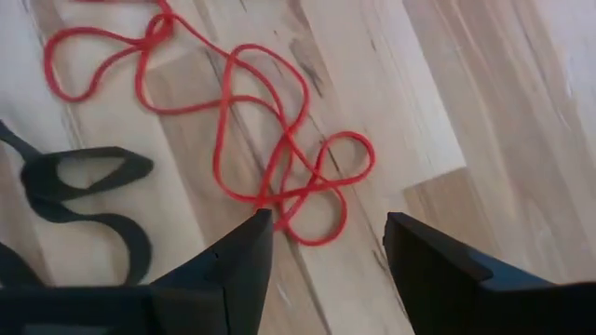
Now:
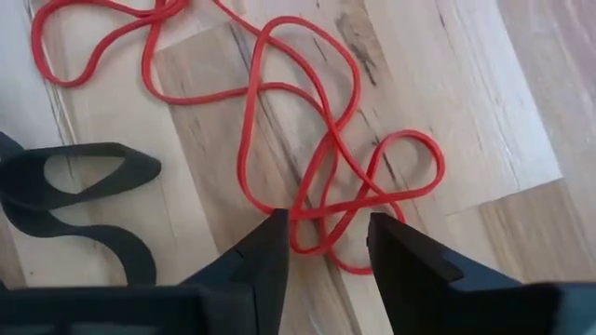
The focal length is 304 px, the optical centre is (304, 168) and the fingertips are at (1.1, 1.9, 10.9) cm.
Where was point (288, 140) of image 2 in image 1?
[253, 141]
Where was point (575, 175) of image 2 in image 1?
[475, 165]
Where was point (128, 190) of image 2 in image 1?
[127, 184]
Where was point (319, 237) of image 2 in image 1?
[279, 217]
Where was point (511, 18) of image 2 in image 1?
[426, 42]
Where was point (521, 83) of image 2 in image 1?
[434, 92]
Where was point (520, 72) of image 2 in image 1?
[433, 84]
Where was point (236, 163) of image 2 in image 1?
[212, 161]
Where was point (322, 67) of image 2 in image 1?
[279, 82]
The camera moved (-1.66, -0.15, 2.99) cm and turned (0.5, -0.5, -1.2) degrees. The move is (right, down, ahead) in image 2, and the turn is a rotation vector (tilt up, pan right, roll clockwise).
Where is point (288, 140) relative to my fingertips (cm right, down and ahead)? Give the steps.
Match in image 1: (253, 141)
Lens distortion: small
Without the rotation = (253, 141) rotated by (-0.5, 0.5, 1.2) degrees = (256, 143)
Parallax in x = 256 - 288 = -32 px
Pixels from centre = 256 - 304 = -48 px
Depth = (focal length * move right - pixels from centre * move ahead) / parallax = (304 * (-1.66) - (-48) * 2.99) / (-32) = (-504.64 - (-143.52)) / (-32) = -361.12 / (-32) = 11.3 cm
Right of the camera = (x - centre x) * depth / focal length = (288 - 304) * 11.3 / 304 = -0.6 cm
Down from the camera = (y - centre y) * depth / focal length = (140 - 168) * 11.3 / 304 = -1.0 cm
Offset = (right, down, depth) - fingertips = (-0.6, -1.0, 11.3) - (1.1, 1.9, 10.9) = (-1.7, -2.9, 0.4) cm
Between the fingers? no
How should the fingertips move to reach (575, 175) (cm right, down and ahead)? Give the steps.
Match in image 1: (475, 165)
Lens distortion: small
Without the rotation = (475, 165) rotated by (-0.5, 0.5, 1.2) degrees = (479, 171)
Parallax in x = 479 - 575 = -96 px
Pixels from centre = 479 - 304 = 175 px
Depth = (focal length * move right - pixels from centre * move ahead) / parallax = (304 * (-1.66) - 175 * 2.99) / (-96) = (-504.64 - 523.25) / (-96) = -1027.89 / (-96) = 10.7 cm
Right of the camera: about 9.7 cm
Down from the camera: about 0.3 cm
Offset = (right, down, depth) - fingertips = (9.7, 0.3, 10.7) - (1.1, 1.9, 10.9) = (8.6, -1.6, -0.2) cm
Between the fingers? no
